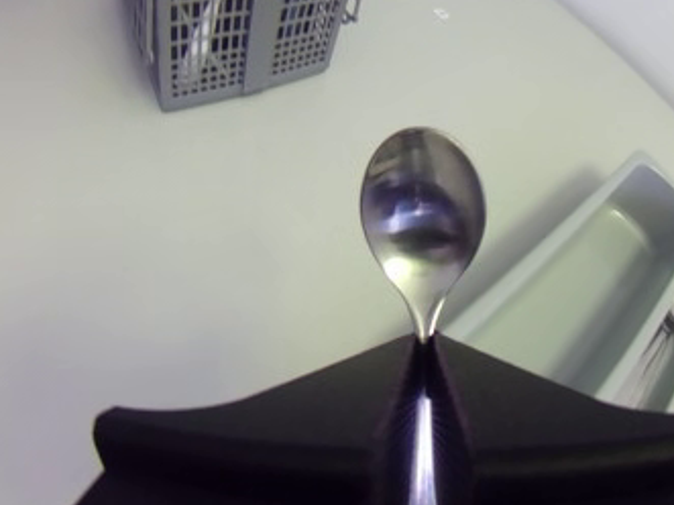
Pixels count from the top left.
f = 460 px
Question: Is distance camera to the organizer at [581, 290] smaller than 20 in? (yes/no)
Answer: Yes

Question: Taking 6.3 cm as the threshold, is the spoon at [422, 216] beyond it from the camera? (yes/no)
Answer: Yes

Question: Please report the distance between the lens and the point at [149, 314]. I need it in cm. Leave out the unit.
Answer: 24.4

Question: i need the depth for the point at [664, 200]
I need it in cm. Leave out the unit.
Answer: 30.9

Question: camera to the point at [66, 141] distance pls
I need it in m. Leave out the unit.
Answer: 0.287

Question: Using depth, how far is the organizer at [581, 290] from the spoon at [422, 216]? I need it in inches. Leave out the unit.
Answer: 10.3

